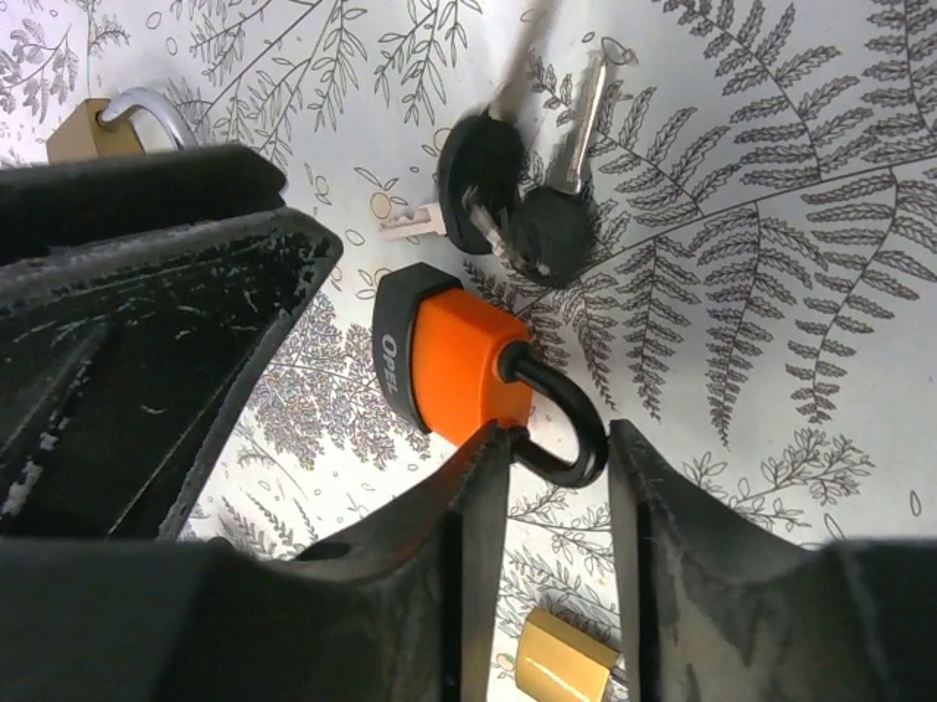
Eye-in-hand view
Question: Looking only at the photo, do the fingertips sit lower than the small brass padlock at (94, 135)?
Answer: yes

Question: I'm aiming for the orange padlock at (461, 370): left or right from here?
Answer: left

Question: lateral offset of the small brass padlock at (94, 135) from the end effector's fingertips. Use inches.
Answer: left 7.0 in

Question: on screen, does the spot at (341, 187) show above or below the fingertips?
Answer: above

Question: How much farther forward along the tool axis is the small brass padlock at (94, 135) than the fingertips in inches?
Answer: roughly 5.4 in

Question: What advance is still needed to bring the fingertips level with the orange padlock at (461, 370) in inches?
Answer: roughly 0.6 in

